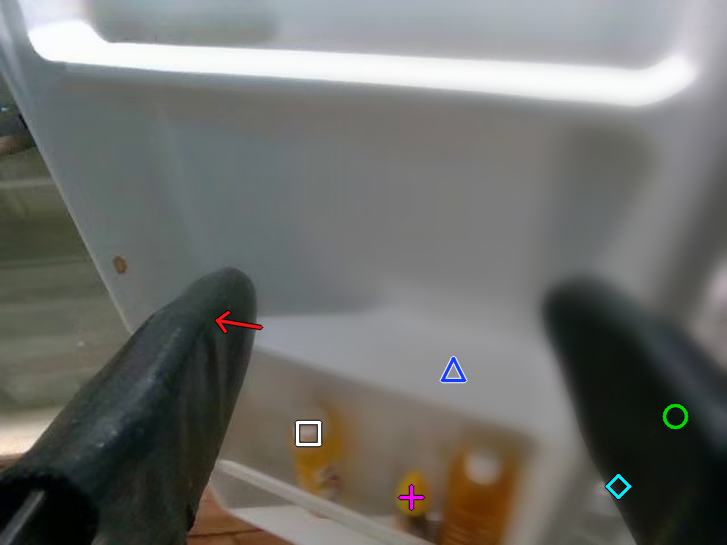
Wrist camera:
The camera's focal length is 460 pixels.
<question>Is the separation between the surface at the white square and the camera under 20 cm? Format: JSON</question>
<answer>{"result": false}</answer>
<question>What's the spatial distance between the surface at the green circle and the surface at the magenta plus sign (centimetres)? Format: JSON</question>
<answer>{"result_cm": 44.5}</answer>
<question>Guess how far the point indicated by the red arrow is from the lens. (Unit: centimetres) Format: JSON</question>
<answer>{"result_cm": 8.0}</answer>
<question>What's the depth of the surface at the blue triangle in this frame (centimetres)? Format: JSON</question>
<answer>{"result_cm": 32.6}</answer>
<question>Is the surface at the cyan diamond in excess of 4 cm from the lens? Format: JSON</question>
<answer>{"result": true}</answer>
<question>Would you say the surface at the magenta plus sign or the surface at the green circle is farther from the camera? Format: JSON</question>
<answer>{"result": "surface at the magenta plus sign"}</answer>
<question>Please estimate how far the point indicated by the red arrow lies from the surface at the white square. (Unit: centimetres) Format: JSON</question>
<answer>{"result_cm": 40.5}</answer>
